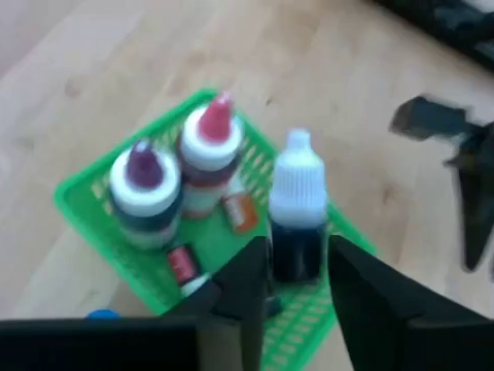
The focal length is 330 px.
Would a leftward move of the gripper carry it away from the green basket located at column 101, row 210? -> No
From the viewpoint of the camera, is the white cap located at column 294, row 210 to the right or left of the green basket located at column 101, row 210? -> Right
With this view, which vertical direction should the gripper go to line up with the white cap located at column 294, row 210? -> Up
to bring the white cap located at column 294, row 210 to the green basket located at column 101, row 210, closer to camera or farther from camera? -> Farther
